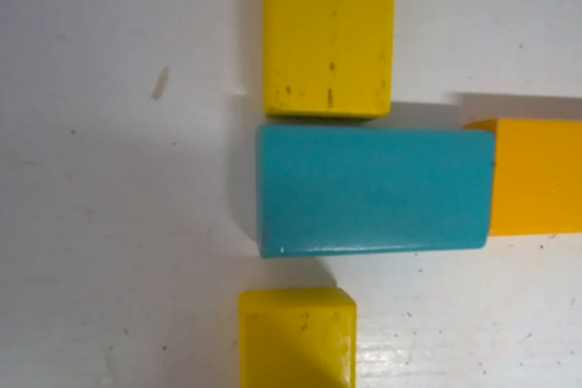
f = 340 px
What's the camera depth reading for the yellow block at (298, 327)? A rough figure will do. about 8 cm
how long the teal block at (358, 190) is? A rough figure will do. about 6 cm
